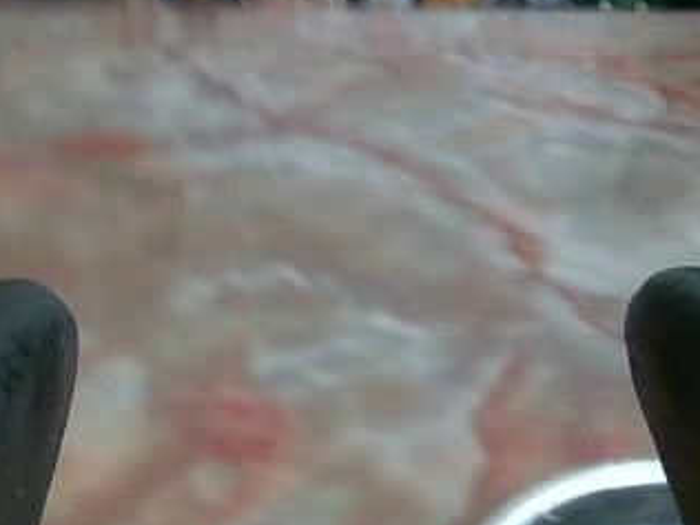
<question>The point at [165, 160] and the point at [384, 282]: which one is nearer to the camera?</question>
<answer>the point at [384, 282]</answer>
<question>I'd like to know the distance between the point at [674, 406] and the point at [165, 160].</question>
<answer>467 millimetres</answer>
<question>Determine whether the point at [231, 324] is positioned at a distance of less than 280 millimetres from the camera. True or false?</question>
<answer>false</answer>
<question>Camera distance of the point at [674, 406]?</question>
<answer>96 millimetres</answer>
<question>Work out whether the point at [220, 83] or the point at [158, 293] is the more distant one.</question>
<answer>the point at [220, 83]</answer>
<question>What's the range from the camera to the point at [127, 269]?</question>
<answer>417 millimetres</answer>
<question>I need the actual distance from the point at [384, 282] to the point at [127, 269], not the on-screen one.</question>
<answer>119 millimetres</answer>
